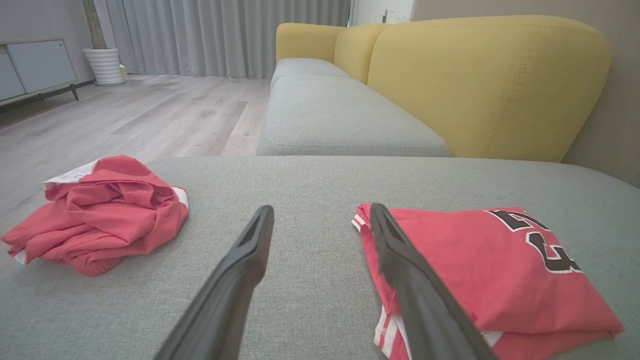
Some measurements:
(1) The white ribbed pot near (104, 65) — depth, in m?
Solution: 2.53 m.
(2) Let me know how far beyond the spot at pixel (425, 87) the spot at pixel (145, 28) sits along the viewing direction. (in m)
Solution: 2.12 m.
(3) Distance of the spot at pixel (405, 250) from the lens, in m?
Solution: 0.08 m.
(4) is the camera less than 4 m away from the spot at pixel (79, 92)
Answer yes or no.
Solution: Yes.
(5) Guess how far the spot at pixel (231, 113) is from the lens. (in m)
Solution: 1.96 m.
(6) How much distance lies between the white ribbed pot near (104, 65) and the spot at pixel (116, 307), point to point, in m?
Solution: 3.50 m.
